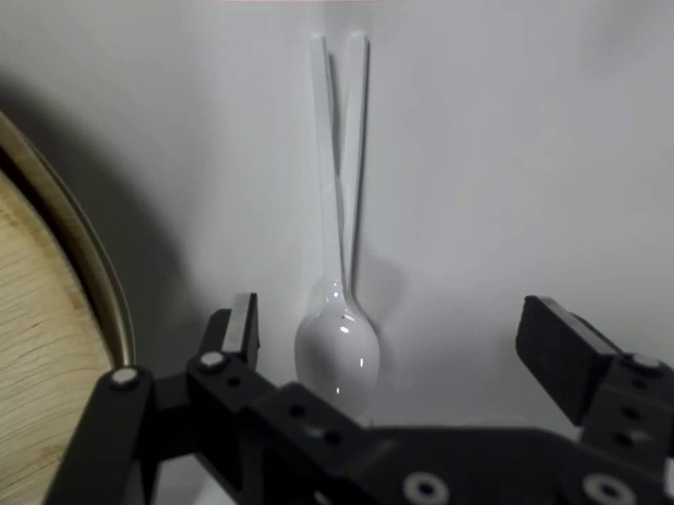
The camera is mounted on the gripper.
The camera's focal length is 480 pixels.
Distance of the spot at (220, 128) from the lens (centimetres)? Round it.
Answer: 19
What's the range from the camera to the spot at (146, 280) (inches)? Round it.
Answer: 8
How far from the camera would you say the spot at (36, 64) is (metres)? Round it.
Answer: 0.17
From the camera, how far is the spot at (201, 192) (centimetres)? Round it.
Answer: 20
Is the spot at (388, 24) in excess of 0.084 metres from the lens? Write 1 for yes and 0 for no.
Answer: 1
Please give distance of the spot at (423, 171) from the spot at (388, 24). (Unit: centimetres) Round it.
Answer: 6
